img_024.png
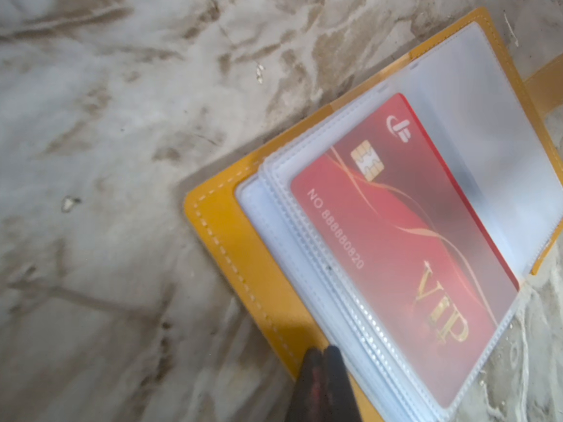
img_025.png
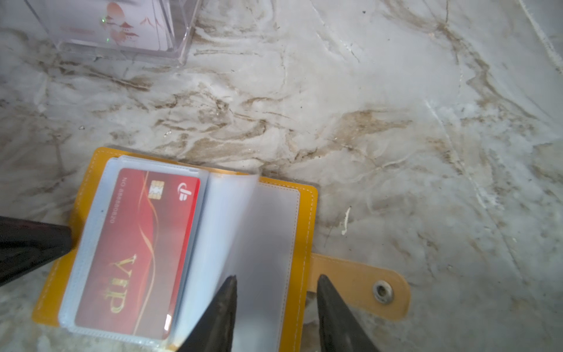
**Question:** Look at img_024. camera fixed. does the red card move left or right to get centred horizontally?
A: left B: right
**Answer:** A

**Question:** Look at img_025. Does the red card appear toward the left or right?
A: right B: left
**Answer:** B

